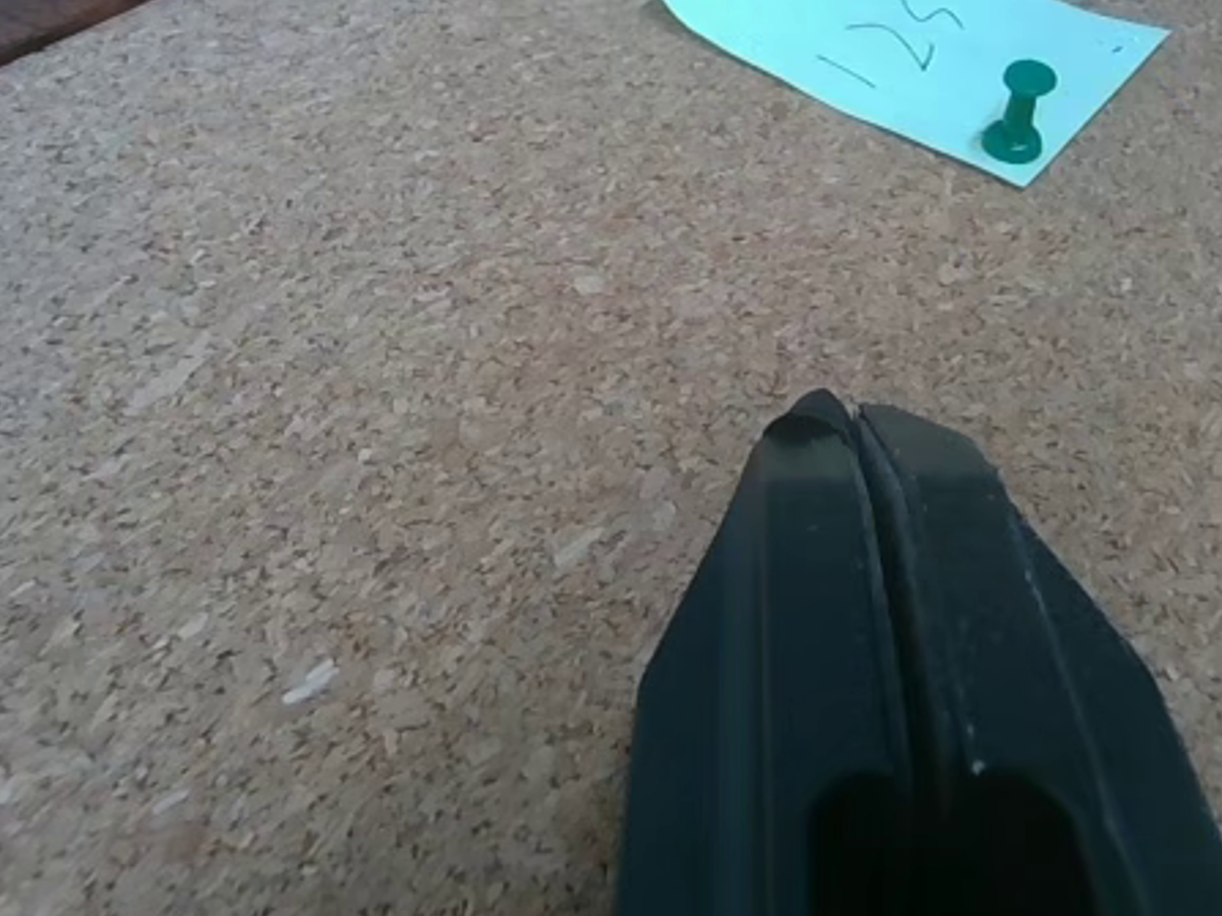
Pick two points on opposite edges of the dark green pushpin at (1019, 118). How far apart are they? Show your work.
Physical size: about 1.5 cm
Opposite edges: (1005, 161), (1039, 62)
Size in pixels = sqrt((1039 - 1005)^2 + (161 - 62)^2) = 105 px
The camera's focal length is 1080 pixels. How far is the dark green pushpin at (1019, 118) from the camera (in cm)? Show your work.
Distance from the camera = focal length * physical size / size in pixels = 1080 * 1.5 / 105 = 15.4 cm
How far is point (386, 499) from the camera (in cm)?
10.6
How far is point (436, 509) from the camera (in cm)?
10.5
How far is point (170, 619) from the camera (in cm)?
9.6
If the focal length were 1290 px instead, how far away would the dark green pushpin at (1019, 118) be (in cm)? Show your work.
Distance from the camera = focal length * physical size / size in pixels = 1290 * 1.5 / 105 = 18.4 cm
